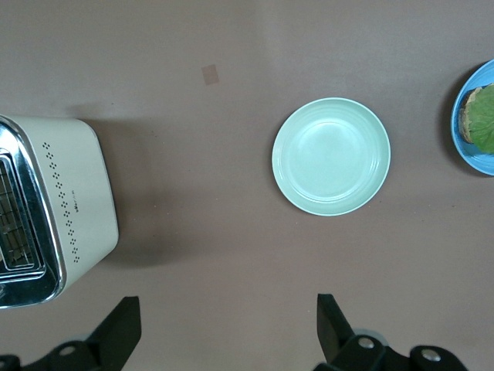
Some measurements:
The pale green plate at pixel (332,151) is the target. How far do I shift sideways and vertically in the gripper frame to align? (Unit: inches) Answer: right: 6.0 inches, then up: 3.8 inches
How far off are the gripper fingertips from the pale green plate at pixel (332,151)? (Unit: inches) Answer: 16.0 inches
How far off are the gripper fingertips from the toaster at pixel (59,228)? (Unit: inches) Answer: 12.7 inches
